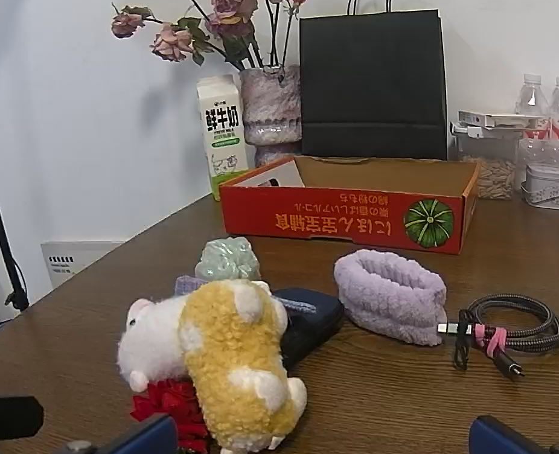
Query: I need the depth offset of point <186, 122> relative to point <429, 64>, please.
Result: 34.7 centimetres
Query: How far from point <224, 396> is point <370, 360>?
Result: 13.5 centimetres
Query: I'd like the distance from the camera to point <12, 299>.
Result: 88.0 centimetres
Query: depth of point <367, 67>
Result: 72.6 centimetres
Query: Can you tell how far point <224, 396> is from the camera?
Result: 22.6 centimetres
Query: Find the depth of point <61, 124>.
Result: 116.0 centimetres
